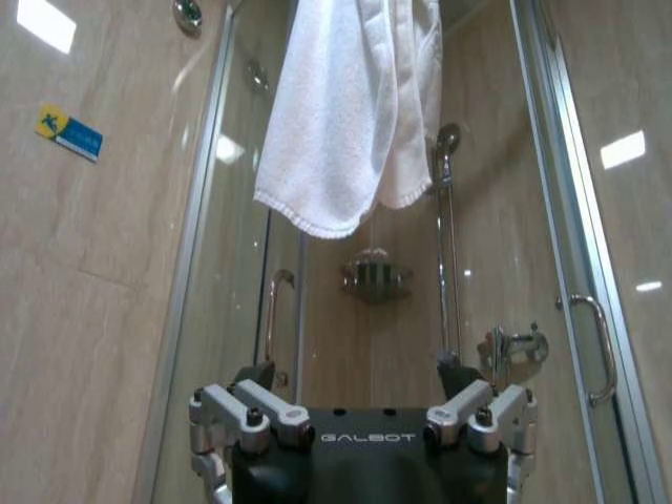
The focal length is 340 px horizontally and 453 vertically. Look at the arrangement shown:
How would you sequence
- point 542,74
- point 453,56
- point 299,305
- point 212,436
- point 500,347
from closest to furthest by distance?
point 212,436, point 299,305, point 542,74, point 500,347, point 453,56

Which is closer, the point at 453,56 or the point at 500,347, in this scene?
the point at 500,347

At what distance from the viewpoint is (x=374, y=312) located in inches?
61.36

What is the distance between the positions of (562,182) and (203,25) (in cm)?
114.3

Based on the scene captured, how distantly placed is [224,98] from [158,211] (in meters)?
0.379

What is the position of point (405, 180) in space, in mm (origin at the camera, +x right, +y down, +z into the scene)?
(111, -96, 574)

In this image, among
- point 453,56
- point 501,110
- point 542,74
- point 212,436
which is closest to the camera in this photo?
point 212,436

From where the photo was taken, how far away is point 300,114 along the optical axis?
607 mm

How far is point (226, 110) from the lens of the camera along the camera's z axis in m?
1.120

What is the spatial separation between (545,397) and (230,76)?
1271 mm

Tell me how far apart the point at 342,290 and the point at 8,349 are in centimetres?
103.1

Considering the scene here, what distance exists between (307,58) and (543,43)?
0.642 meters

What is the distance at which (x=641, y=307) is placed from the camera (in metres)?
0.928

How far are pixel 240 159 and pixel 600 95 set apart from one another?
46.79 inches

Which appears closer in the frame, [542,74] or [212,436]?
[212,436]

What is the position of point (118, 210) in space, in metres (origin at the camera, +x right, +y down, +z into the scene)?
(-0.556, -0.084, 0.844)

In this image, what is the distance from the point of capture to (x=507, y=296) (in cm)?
119.3

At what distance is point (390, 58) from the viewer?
21.95 inches

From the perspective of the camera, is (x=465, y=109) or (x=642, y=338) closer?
(x=642, y=338)

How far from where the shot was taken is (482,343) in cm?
119.3

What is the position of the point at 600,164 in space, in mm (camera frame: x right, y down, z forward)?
(818, -215, 1062)

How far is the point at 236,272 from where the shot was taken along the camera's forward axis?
103.2cm

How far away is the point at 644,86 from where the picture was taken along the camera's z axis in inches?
40.46
